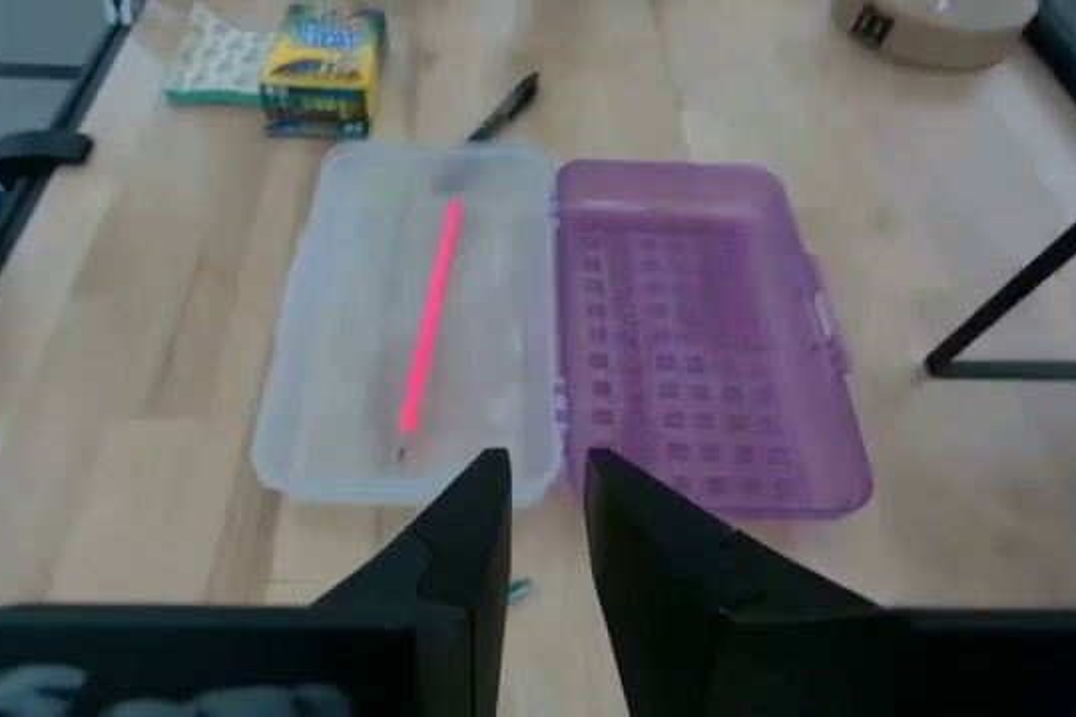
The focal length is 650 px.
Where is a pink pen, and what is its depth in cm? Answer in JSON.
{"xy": [421, 367], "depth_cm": 33.5}
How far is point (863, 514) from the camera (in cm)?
30.0
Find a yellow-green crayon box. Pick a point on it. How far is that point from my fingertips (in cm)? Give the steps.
Where the fingertips would meet: pixel (546, 472), depth: about 10.9 cm
Yellow-green crayon box: pixel (317, 82), depth: about 42.4 cm
Ahead = object depth - fingertip depth = 42.4 - 10.9 = 31.5 cm
Right of the fingertips: about -12.0 cm
Down from the fingertips: about -20.3 cm
Straight-line distance = sqrt(ahead^2 + right^2 + down^2) = sqrt(31.5^2 + (-12.0)^2 + (-20.3)^2) = 39.3 cm
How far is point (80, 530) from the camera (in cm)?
28.9
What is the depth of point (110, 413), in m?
0.32
